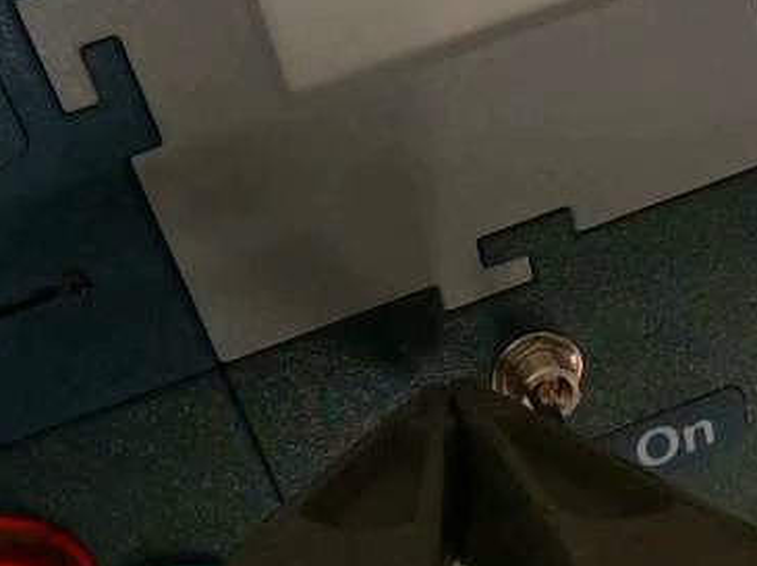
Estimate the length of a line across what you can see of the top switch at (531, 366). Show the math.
True size ≈ 1.6 cm
Edges: (499, 356), (584, 383)
Apparent size = √((584 - 499)² + (383 - 356)²) = 89 px
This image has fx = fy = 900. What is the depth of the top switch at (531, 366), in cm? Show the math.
Distance = focal length · true size / apparent size = 900 · 1.6 / 89 = 16.2 cm
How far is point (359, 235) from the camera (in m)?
0.141
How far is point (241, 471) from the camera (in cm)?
15.3
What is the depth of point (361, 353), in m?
0.149
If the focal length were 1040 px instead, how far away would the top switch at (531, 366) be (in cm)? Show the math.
Distance = focal length · true size / apparent size = 1040 · 1.6 / 89 = 18.7 cm
